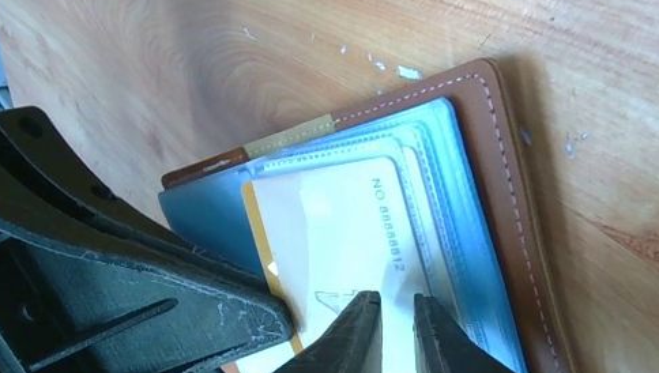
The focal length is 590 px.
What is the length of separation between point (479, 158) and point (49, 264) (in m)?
0.14

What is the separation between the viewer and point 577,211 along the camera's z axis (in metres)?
0.12

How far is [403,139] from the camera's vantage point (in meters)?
0.14

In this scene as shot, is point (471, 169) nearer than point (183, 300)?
Yes

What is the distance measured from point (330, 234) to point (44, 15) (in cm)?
33.8

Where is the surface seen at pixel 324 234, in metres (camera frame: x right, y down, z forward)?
(-0.001, 0.013, 0.162)

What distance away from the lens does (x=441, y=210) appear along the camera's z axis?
0.13m

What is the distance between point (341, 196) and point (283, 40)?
0.06 m

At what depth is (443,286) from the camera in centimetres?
13.9

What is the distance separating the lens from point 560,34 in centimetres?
11.1

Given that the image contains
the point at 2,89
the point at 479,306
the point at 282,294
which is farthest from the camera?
the point at 2,89

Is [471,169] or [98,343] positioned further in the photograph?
[98,343]

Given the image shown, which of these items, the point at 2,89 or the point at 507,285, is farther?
the point at 2,89

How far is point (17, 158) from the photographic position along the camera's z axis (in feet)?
0.65

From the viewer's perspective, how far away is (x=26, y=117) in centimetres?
20.9

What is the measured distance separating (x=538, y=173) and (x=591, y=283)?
0.03m

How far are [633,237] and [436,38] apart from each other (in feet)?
0.21

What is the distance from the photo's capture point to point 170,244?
0.19m

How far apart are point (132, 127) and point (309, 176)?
0.670 feet

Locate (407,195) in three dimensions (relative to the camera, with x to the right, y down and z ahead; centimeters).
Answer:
(1.9, 0.2, 13.9)

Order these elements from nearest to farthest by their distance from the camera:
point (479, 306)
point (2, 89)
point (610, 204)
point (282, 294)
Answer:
point (610, 204) < point (479, 306) < point (282, 294) < point (2, 89)

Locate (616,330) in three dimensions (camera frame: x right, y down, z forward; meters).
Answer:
(0.061, 0.030, 0.115)

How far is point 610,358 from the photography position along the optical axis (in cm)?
11.8
